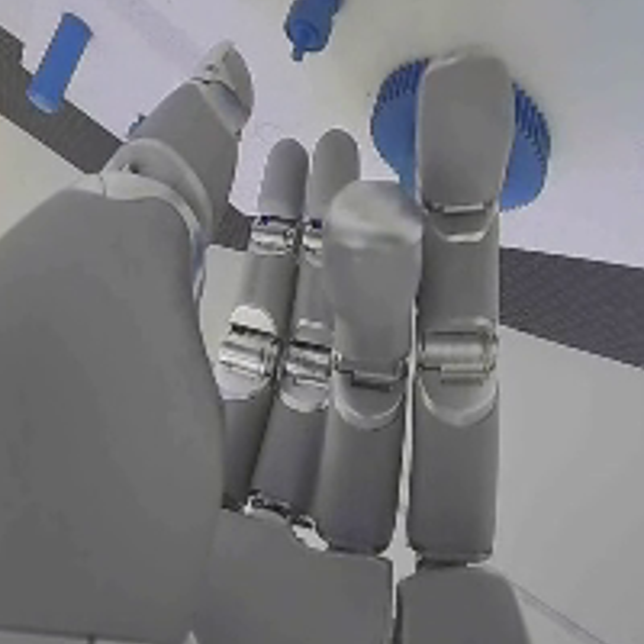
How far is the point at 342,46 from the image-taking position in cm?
13.4

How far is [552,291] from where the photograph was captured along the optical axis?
25.7 centimetres

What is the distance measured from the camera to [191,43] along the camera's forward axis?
16.1 cm

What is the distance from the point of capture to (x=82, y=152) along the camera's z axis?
476 mm

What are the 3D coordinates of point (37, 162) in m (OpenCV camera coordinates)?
(-1.137, -0.521, 1.459)

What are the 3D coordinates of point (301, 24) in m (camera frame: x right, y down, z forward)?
(-0.002, -0.062, 0.106)

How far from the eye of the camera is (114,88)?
0.209 metres

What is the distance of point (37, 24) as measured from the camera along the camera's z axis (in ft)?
0.558

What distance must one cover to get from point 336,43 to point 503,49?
53mm

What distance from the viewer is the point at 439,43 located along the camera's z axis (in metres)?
0.119

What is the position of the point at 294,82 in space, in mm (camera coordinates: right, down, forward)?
(-8, -75, 163)

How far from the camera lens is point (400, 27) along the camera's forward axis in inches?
4.65

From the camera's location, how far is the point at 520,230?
194 mm
